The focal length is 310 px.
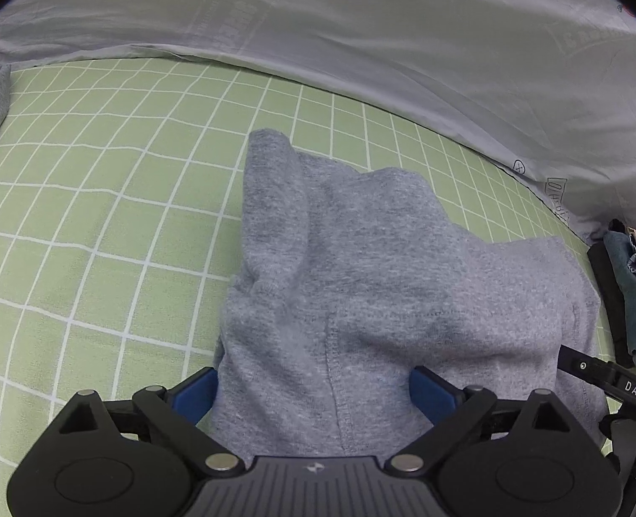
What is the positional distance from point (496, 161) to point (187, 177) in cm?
43.7

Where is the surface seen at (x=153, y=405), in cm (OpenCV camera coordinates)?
(-4.9, 4.2, 7.6)

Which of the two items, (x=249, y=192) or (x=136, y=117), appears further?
(x=136, y=117)

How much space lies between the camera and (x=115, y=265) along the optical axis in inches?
6.47

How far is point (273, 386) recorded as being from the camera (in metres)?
0.12

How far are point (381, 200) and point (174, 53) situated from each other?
0.32 meters

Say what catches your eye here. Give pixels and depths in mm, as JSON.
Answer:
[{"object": "folded grey garment", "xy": [357, 284], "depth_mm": 138}, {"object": "green checked bed sheet", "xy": [84, 200], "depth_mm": 176}]

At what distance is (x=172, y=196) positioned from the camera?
0.663ft

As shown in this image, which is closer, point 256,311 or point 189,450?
point 189,450

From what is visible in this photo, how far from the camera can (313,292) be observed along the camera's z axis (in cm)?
13.7

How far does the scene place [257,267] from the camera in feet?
0.42

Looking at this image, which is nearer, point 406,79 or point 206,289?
point 206,289

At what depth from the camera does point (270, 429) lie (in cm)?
11.1

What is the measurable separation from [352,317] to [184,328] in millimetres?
96

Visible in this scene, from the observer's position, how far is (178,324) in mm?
162

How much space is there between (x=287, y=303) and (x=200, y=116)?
0.22 m

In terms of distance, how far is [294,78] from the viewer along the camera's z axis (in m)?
0.33

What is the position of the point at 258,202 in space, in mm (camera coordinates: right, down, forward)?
(-28, -26, 143)
